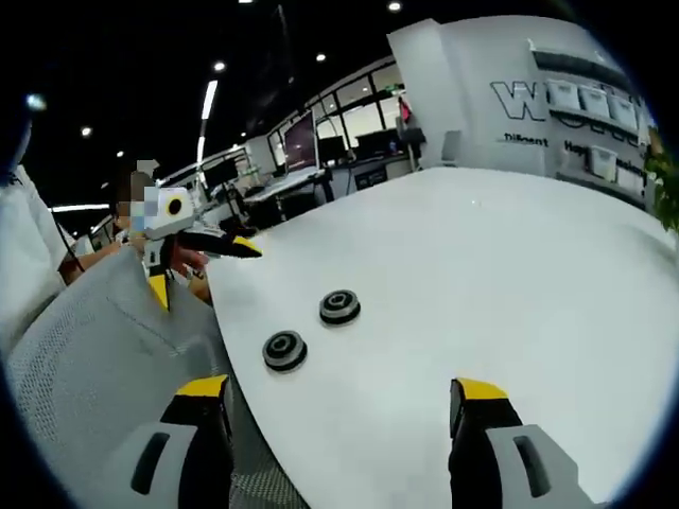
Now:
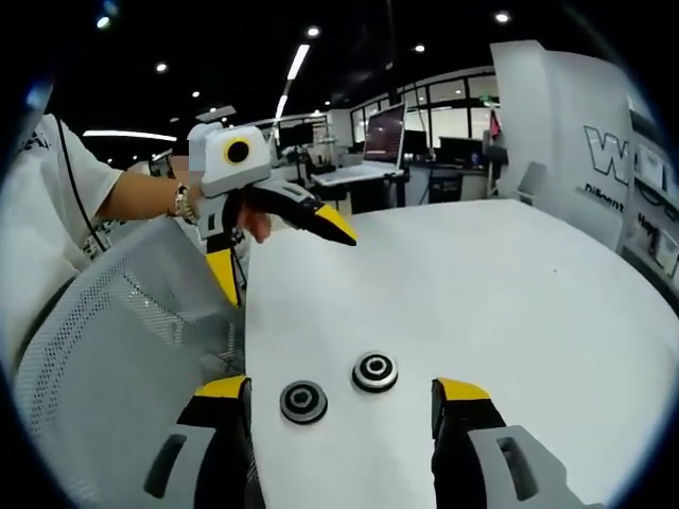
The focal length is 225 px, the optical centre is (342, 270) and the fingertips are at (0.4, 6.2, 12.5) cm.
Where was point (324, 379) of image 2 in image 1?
[296, 326]
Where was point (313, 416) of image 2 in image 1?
[294, 356]
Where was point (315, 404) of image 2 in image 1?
[294, 345]
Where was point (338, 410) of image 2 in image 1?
[315, 348]
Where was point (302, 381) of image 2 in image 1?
[279, 332]
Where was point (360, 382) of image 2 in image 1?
[326, 317]
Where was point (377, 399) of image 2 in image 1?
[346, 329]
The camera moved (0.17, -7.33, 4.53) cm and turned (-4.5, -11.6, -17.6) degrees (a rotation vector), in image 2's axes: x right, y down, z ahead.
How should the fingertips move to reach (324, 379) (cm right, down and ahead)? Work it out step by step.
Match in image 1: (296, 326)
Lens distortion: too large to triangulate
Depth ≈ 21.2 cm
Right of the camera ≈ -1.9 cm
Down from the camera ≈ 11.2 cm
Offset = (right, down, depth) - fingertips = (-1.9, 11.2, 21.2) - (0.4, 6.2, 12.5) = (-2.3, 5.0, 8.7) cm
Between the fingers? no
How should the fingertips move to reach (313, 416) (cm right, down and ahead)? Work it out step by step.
Match in image 1: (294, 356)
Lens distortion: too large to triangulate
Depth ≈ 16.2 cm
Right of the camera ≈ -2.5 cm
Down from the camera ≈ 12.5 cm
Offset = (right, down, depth) - fingertips = (-2.5, 12.5, 16.2) - (0.4, 6.2, 12.5) = (-2.9, 6.3, 3.7) cm
Between the fingers? no
